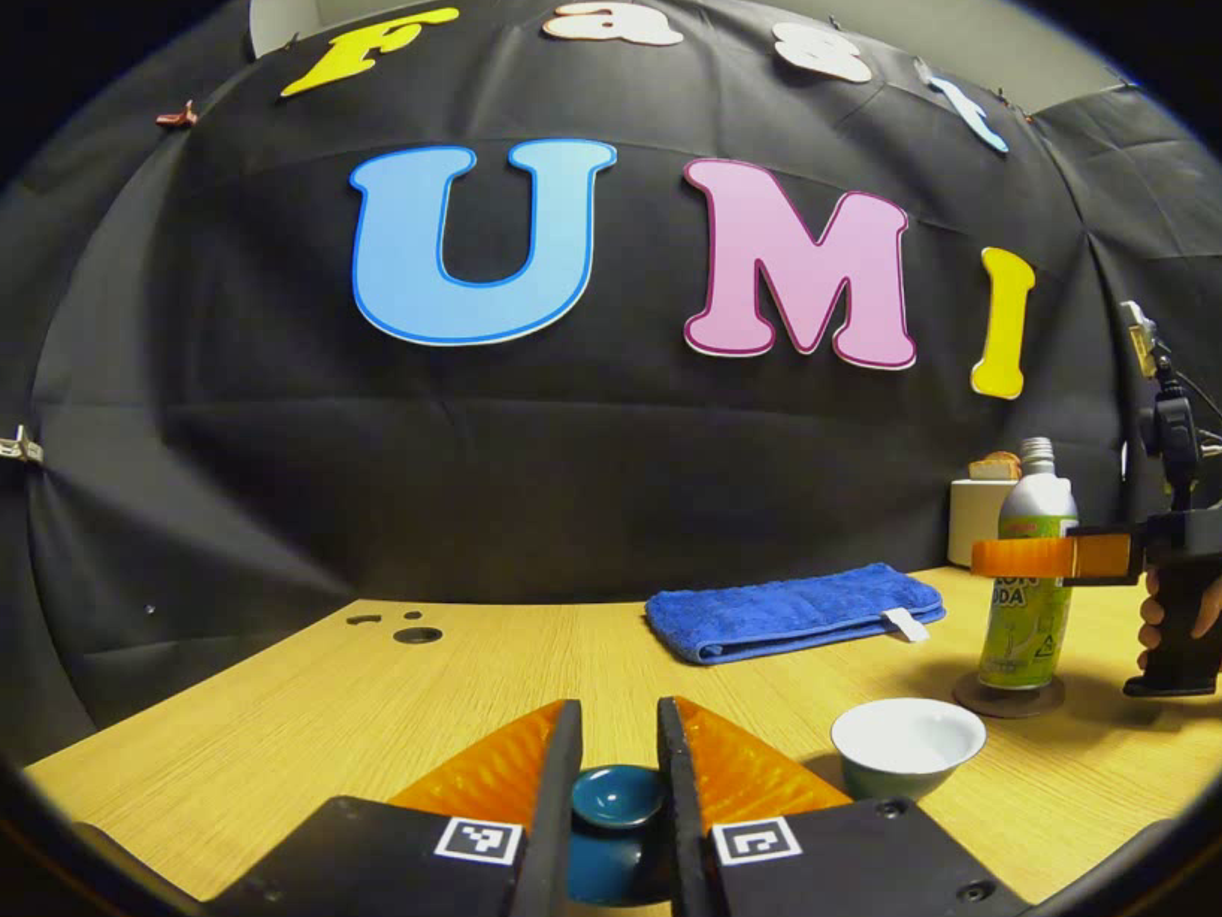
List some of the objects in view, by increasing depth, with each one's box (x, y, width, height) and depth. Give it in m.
1. blue towel: [645, 563, 299, 102]; 0.450 m
2. blue letter U: [350, 139, 267, 207]; 0.457 m
3. pink letter M: [684, 160, 232, 210]; 0.502 m
4. white box: [947, 479, 70, 89]; 0.622 m

